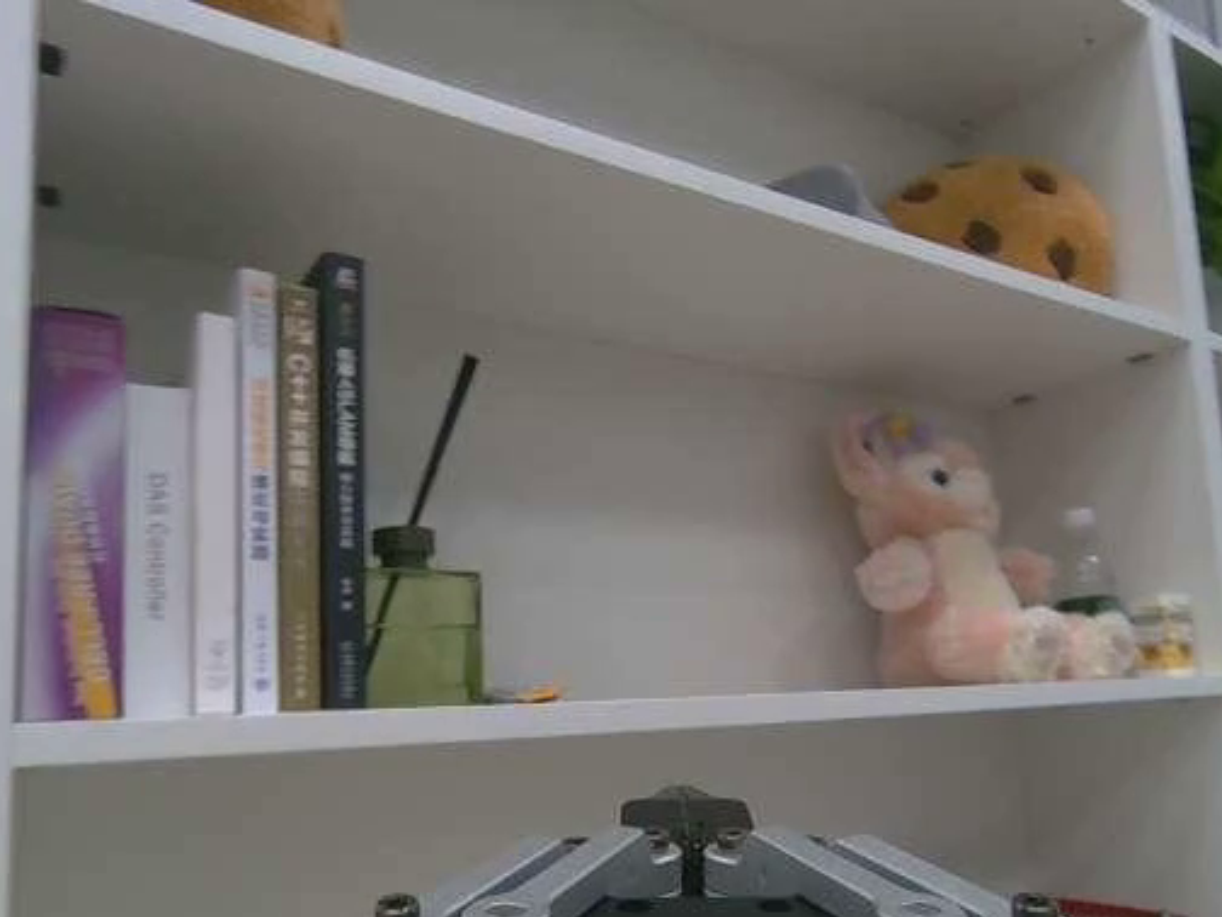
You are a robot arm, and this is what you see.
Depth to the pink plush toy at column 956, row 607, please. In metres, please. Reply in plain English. Measured from the camera, the pink plush toy at column 956, row 607 is 0.824 m away.
